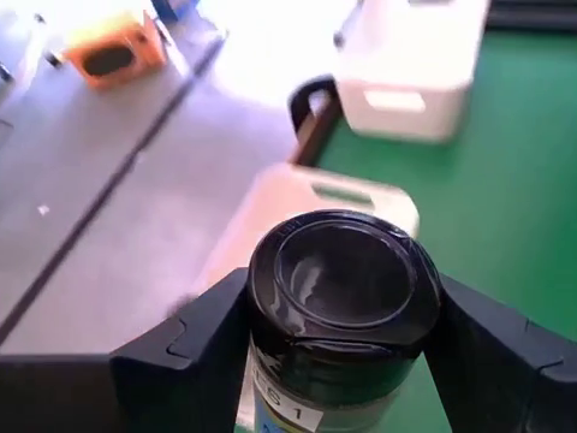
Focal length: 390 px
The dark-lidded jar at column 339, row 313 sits 83mm from the camera.
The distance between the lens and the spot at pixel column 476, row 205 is 375mm.
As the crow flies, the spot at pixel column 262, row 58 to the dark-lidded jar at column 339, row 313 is 2120mm.
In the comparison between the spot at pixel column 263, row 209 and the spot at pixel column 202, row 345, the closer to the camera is the spot at pixel column 202, row 345.
